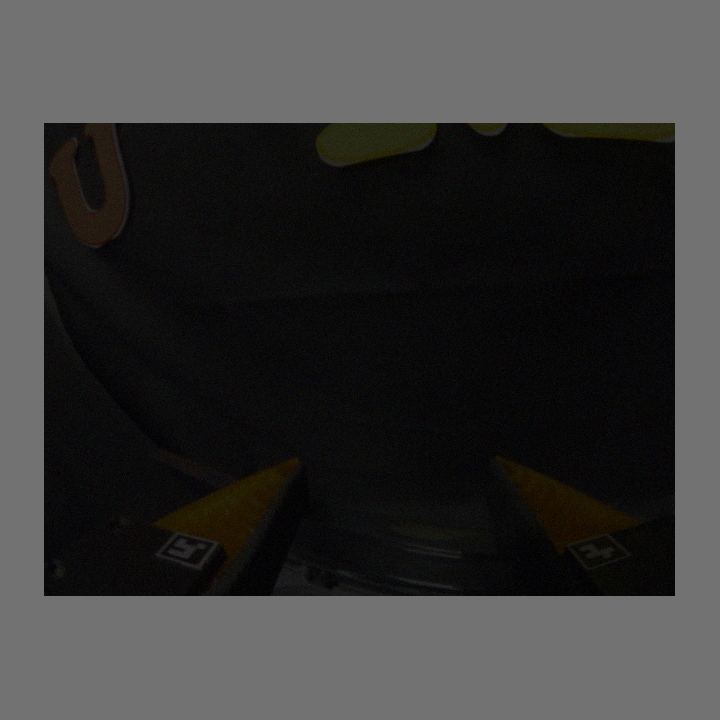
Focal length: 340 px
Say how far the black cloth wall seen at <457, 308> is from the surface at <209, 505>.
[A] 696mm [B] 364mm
[B] 364mm
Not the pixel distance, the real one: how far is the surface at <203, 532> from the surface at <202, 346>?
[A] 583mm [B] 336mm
[A] 583mm
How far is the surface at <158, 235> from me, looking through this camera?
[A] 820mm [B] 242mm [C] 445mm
[C] 445mm
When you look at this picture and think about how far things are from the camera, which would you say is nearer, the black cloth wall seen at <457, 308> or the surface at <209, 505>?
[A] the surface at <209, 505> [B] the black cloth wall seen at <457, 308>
[A] the surface at <209, 505>
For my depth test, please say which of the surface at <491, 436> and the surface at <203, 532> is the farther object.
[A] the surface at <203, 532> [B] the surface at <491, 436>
[B] the surface at <491, 436>
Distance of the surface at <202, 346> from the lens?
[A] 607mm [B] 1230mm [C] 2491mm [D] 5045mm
[A] 607mm
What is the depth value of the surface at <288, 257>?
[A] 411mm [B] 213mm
[A] 411mm
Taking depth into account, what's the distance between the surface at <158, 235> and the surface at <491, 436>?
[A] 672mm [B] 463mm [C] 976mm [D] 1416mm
[A] 672mm
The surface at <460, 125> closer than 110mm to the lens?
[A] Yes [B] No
[B] No
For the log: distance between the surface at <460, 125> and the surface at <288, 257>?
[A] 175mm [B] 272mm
[B] 272mm
